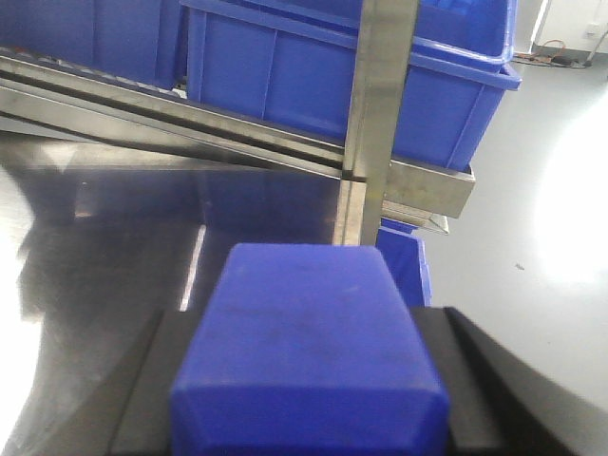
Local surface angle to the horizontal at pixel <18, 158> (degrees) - 0 deg
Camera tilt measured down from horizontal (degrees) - 34 deg
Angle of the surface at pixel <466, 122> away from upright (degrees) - 0 deg
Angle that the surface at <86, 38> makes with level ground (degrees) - 89 deg
